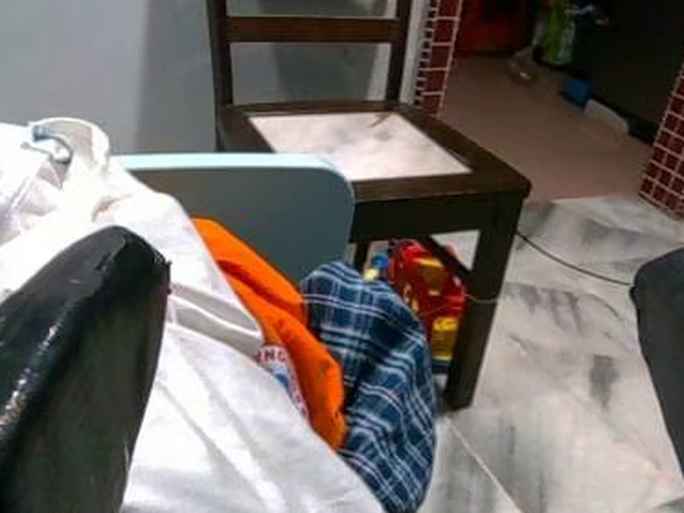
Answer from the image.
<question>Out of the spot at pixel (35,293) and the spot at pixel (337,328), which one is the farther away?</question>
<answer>spot at pixel (337,328)</answer>
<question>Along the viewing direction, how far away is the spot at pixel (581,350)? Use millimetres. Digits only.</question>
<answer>1445</answer>
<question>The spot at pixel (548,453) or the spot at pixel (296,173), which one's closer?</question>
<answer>spot at pixel (296,173)</answer>
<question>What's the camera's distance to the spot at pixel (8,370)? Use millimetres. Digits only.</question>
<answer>66</answer>
